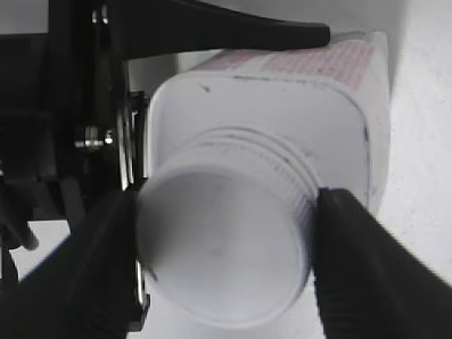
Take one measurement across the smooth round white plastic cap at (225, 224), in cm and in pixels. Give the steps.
Physical size ≈ 4.4 cm
Endpoints: (216, 325), (234, 127)
Size in the image = √((234 − 216)² + (325 − 127)²) = 199 px
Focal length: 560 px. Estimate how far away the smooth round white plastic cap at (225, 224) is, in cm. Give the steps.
Distance = focal length × physical size ÷ size in the image = 560 × 4.4 ÷ 199 = 12.4 cm
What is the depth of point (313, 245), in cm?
11.7
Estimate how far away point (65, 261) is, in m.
0.089
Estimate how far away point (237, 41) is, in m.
0.182
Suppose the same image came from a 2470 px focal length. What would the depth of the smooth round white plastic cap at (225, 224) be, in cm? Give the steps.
Distance = focal length × physical size ÷ size in the image = 2470 × 4.4 ÷ 199 = 54.6 cm
